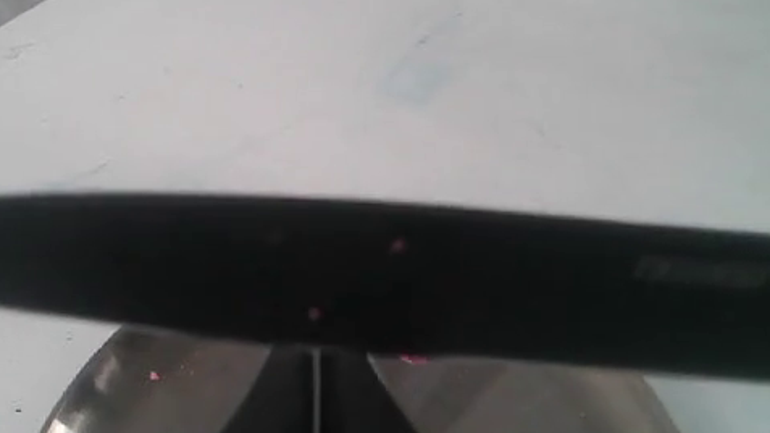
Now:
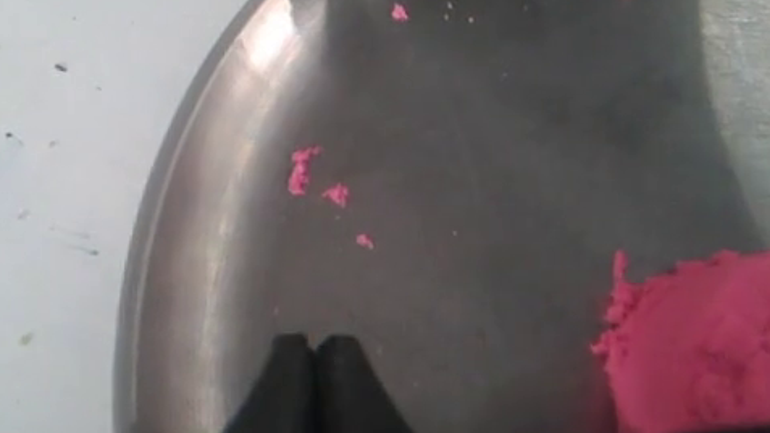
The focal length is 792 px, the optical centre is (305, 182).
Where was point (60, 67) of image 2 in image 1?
[18, 410]
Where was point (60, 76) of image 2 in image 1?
[18, 415]
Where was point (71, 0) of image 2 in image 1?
[25, 372]
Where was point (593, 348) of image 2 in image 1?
out of view
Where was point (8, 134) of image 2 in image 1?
out of view
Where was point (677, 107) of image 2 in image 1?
hidden
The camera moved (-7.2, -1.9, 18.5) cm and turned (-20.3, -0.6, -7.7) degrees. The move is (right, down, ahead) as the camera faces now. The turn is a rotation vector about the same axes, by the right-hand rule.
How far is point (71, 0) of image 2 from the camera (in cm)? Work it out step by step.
Match in image 1: (25, 372)
Lens distortion: small
With the camera's turn undone = (25, 372) rotated by (20.3, 0.6, 7.7) degrees = (34, 50)
Disparity in y = 50 - 0 = 50 px
Pixels from centre = 50 - 182 = -132 px
Depth = (focal length * move down - pixels from centre * move ahead) / disparity = (792 * (-1.9) - (-132) * 18.5) / 50 = (-1504.8 - (-2442)) / 50 = 937.2 / 50 = 18.7 cm
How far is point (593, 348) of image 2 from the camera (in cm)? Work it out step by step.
Match in image 1: out of view, so can't triangulate
Depth by eye ≈ 15.1 cm
